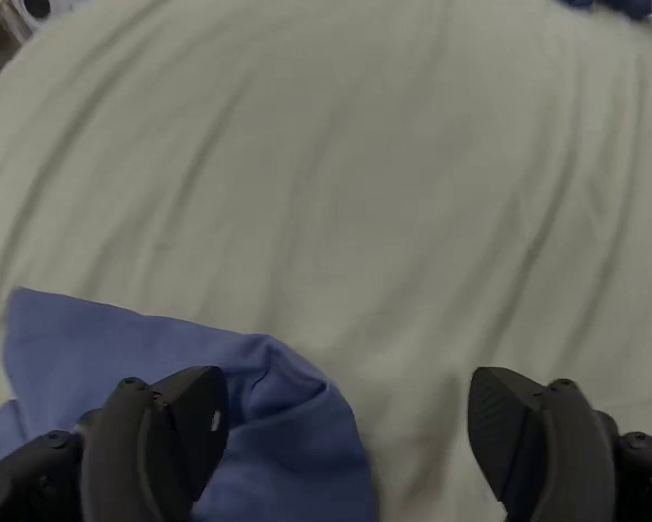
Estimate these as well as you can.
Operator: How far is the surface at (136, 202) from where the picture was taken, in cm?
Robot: 18.5 centimetres
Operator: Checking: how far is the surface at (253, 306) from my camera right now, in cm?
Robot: 15.2 centimetres
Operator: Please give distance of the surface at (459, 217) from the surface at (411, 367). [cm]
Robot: 8.1 centimetres
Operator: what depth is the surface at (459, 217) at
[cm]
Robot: 15.5 centimetres
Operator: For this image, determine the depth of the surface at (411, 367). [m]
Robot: 0.133 metres
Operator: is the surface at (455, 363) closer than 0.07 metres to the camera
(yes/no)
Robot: No
